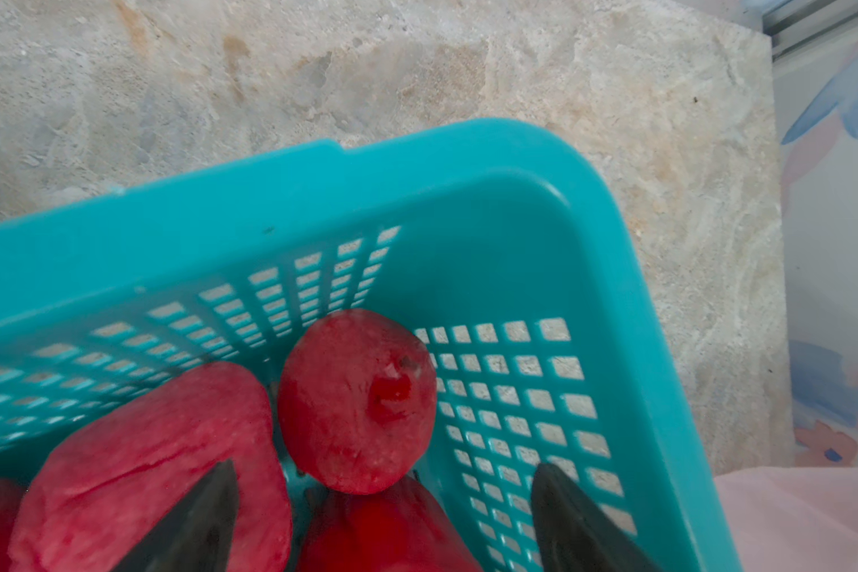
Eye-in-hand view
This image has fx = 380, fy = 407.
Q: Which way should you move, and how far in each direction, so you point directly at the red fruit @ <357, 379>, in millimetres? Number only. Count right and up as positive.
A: -13, +1
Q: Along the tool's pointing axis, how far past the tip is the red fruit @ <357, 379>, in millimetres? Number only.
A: 35
